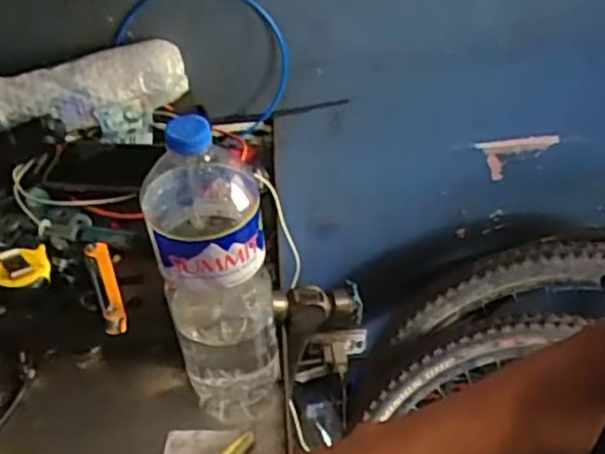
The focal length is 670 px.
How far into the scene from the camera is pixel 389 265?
3.993 feet

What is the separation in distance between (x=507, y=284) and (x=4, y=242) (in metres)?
0.728

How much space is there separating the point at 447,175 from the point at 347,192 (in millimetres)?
163

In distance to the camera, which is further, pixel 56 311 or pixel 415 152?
pixel 415 152

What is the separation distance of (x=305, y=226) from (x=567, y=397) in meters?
0.728

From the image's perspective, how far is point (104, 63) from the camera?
812 mm

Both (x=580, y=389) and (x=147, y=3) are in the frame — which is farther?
(x=147, y=3)

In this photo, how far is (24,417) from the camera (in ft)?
2.152

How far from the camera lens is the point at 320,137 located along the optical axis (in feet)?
3.277

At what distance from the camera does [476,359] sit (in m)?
1.075

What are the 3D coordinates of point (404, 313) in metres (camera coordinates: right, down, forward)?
(0.202, 0.171, 1.321)

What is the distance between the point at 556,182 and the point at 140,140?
0.678 m

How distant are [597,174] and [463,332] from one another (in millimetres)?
343

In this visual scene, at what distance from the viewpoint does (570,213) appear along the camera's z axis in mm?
1149

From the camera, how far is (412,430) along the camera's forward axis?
43.8cm

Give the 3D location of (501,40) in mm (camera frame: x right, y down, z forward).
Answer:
(252, -237, 840)

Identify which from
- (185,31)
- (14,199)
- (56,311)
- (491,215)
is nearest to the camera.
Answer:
(56,311)

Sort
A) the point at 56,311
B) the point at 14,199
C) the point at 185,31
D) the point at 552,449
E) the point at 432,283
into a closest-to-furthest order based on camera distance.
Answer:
the point at 552,449, the point at 56,311, the point at 14,199, the point at 185,31, the point at 432,283

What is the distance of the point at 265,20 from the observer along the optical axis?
84.8 cm

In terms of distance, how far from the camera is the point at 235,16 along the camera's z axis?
846 millimetres

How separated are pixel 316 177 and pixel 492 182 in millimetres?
288

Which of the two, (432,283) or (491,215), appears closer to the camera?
(491,215)

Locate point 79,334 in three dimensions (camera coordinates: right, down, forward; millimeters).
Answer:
(-227, 110, 689)
